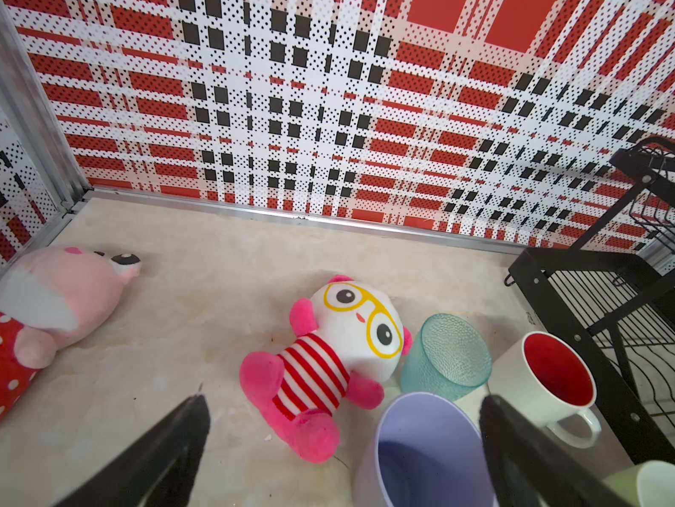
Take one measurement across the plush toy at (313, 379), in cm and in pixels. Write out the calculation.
Real size ≈ 17.6 cm
Edge pixels: (270, 426), (388, 298)
Apparent size = √((388 − 270)² + (426 − 298)²) = 174 px
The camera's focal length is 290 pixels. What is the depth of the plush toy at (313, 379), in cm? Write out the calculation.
Depth = focal length × real size / apparent size = 290 × 17.6 / 174 = 29.3 cm
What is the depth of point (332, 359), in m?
0.29
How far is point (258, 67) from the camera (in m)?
0.40
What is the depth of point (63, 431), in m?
0.26
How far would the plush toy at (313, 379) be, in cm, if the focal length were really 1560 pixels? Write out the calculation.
Depth = focal length × real size / apparent size = 1560 × 17.6 / 174 = 157.8 cm
